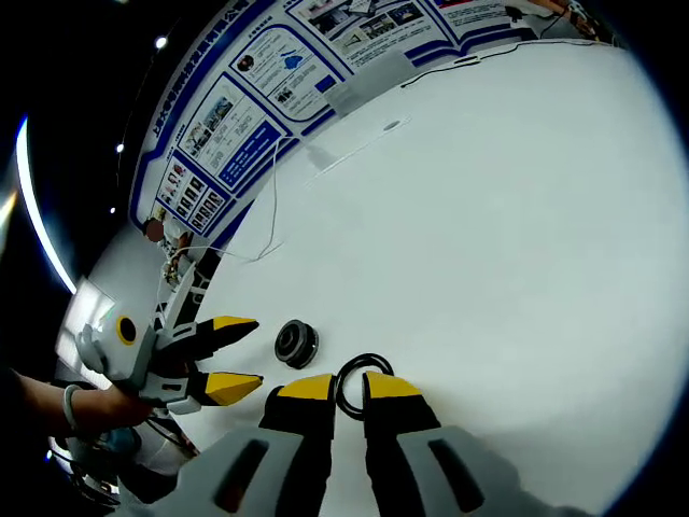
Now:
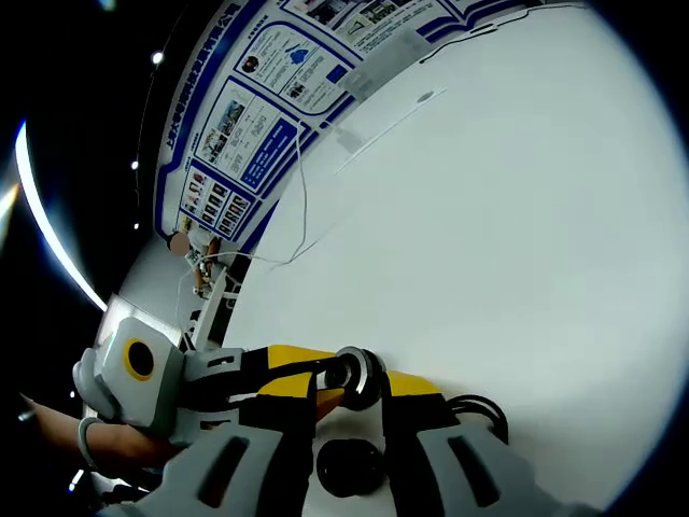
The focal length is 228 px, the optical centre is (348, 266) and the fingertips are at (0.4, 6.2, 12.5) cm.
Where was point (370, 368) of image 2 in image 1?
[306, 334]
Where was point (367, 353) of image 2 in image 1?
[306, 325]
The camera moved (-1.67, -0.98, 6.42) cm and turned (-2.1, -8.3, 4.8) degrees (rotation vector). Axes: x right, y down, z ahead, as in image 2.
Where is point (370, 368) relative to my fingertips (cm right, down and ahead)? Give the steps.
Same point in image 1: (306, 334)
Lens distortion: too large to triangulate
Depth by eye: about 12.8 cm
Right of the camera: about 1.3 cm
Down from the camera: about 6.2 cm
From the fingertips = (right, down, depth) - fingertips = (1.3, 6.2, 12.8) - (0.4, 6.2, 12.5) = (0.9, 0.0, 0.3) cm
Between the fingers? yes
